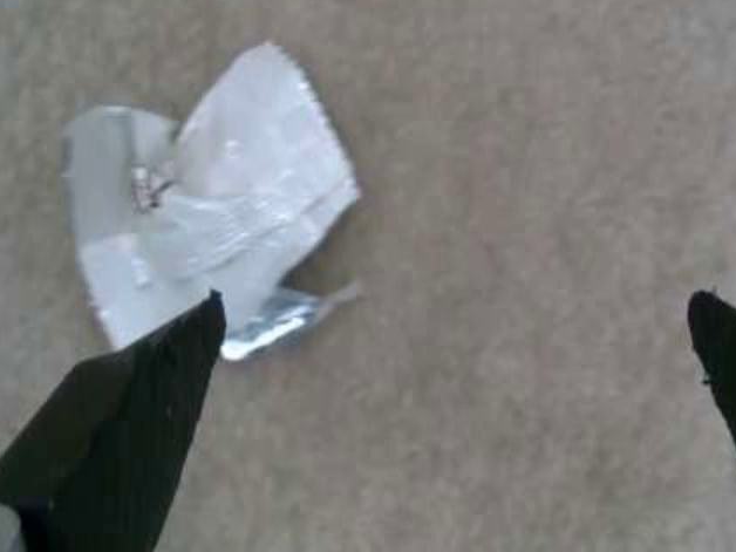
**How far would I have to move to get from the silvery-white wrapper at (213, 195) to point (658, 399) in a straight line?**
6.3 in

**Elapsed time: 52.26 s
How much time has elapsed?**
The elapsed time is 52.26 s.

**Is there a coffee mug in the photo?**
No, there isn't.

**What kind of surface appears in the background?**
Beige-brown carpet

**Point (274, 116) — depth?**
6.7 in

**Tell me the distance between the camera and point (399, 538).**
8.0 in

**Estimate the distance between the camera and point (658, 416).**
7.7 in

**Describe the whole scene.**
A crumpled, silvery-white wrapper lies on a beige-brown carpet toward the upper left. Two dark gripper fingers reach in from the lower left and the right edge. The image is somewhat blurry, and the rest of the floor looks empty.

